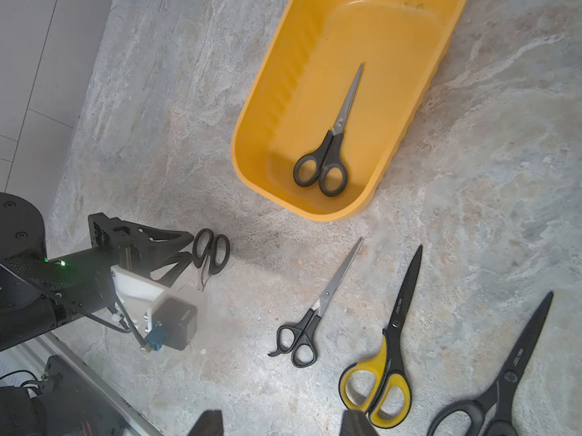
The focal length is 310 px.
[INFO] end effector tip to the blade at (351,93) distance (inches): 13.7
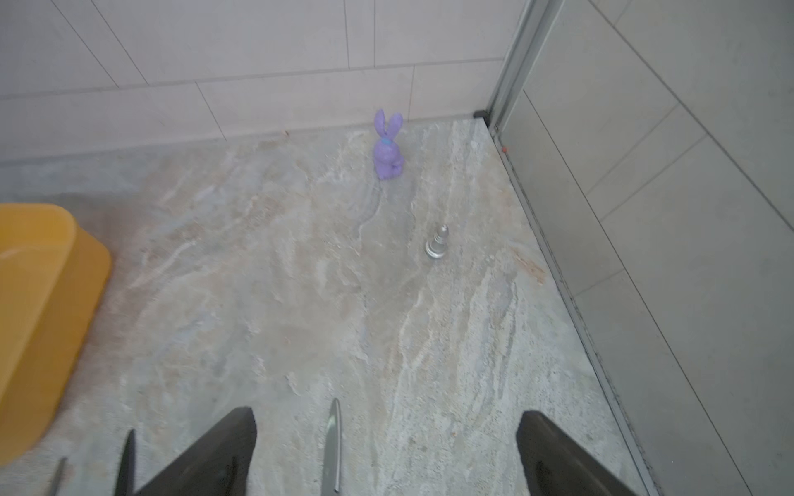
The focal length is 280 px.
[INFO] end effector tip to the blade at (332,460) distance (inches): 8.8
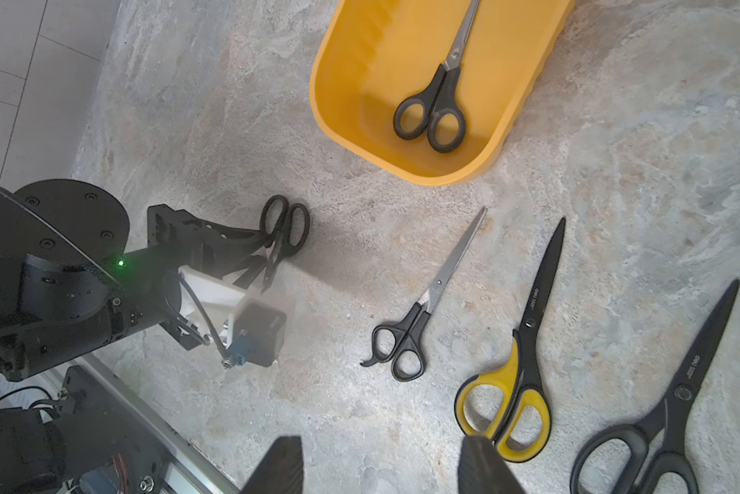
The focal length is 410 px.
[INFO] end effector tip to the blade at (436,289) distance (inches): 10.3
